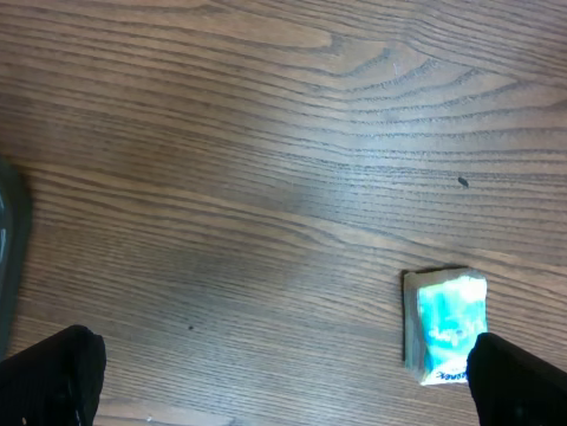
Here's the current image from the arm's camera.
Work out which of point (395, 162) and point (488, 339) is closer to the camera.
point (488, 339)
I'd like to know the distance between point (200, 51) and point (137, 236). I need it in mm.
131
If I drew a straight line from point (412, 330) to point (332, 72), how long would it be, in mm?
183
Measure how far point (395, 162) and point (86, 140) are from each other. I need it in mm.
209
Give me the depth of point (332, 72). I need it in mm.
254
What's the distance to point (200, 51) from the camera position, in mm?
250
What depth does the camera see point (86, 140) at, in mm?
256
